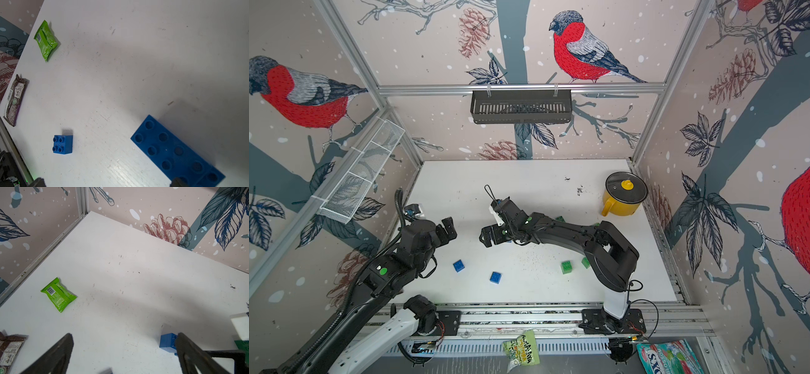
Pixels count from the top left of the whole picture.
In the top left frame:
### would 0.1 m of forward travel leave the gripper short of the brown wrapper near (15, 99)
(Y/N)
Y

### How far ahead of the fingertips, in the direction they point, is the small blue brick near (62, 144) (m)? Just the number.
0.124

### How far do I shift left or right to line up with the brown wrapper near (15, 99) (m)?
left: 0.253

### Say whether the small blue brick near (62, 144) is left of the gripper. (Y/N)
Y

